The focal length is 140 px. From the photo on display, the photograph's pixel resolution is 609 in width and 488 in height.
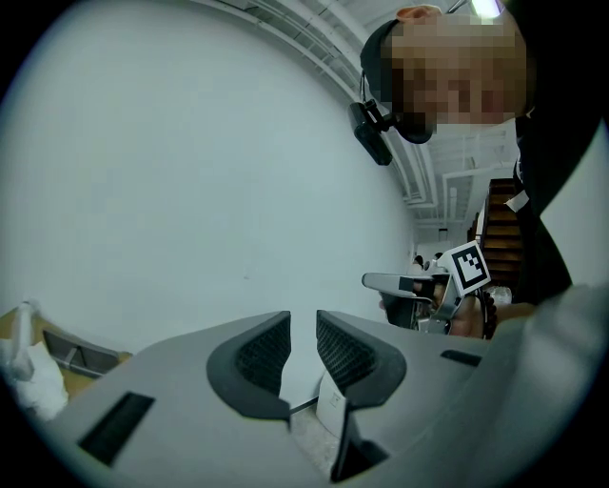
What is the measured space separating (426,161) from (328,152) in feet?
4.712

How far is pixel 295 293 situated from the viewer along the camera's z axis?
0.699m

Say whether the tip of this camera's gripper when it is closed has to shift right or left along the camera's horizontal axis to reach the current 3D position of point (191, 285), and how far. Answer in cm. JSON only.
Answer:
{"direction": "left", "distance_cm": 40.2}

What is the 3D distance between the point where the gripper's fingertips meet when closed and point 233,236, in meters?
0.497

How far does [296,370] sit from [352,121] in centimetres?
200.2

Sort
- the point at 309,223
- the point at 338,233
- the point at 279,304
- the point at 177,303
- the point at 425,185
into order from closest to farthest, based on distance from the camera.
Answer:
the point at 177,303, the point at 279,304, the point at 309,223, the point at 338,233, the point at 425,185

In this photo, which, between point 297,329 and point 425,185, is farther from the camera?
point 425,185

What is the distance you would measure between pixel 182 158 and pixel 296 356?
1090 mm

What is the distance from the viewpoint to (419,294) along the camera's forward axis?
16.9cm

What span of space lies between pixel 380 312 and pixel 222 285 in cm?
162.4

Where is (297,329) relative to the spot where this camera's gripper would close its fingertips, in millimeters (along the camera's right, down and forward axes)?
(-40, 407, 599)

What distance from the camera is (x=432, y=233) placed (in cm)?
274.6

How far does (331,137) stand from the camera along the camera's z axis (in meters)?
0.863

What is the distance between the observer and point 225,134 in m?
0.463

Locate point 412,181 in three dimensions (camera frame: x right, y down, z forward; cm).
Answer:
(166.8, -95.8, 178.3)

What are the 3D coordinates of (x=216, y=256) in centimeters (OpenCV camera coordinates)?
(-31.8, 4.6, 47.8)

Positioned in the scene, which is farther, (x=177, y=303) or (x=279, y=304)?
(x=279, y=304)

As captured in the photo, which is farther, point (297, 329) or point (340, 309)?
point (340, 309)

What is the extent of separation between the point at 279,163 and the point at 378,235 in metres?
1.122

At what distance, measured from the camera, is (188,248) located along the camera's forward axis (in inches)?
16.49

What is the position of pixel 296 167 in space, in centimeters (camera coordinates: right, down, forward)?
(-3.6, -39.7, 68.8)

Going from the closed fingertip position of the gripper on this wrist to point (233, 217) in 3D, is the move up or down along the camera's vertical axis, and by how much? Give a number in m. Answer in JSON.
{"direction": "up", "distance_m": 0.155}

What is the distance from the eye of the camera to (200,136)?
1.330 feet

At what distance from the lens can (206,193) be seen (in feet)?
1.473

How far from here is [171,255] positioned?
0.383m

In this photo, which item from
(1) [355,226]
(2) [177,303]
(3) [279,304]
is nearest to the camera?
(2) [177,303]

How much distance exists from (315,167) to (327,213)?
0.914 ft
